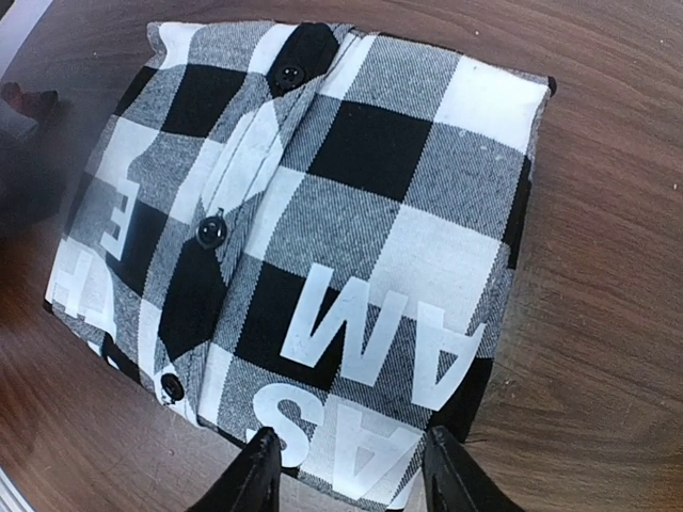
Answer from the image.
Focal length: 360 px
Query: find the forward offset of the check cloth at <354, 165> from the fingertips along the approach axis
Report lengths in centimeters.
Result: Roughly 7.1cm.
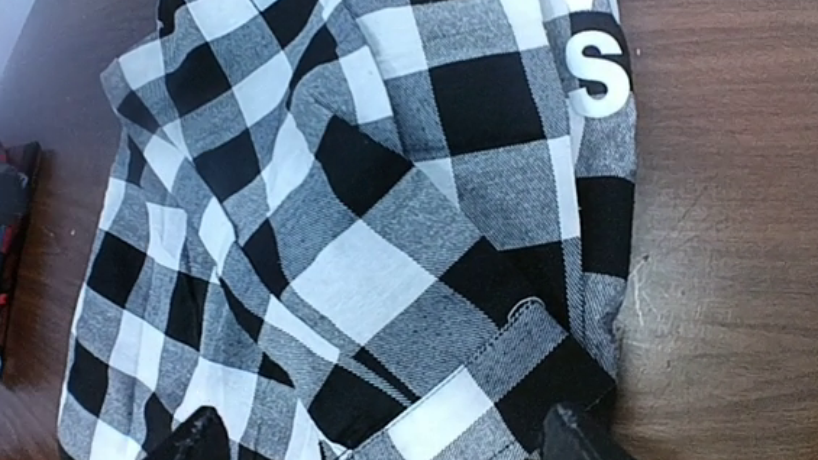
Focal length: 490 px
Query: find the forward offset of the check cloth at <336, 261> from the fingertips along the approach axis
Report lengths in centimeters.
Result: Roughly 9.1cm.
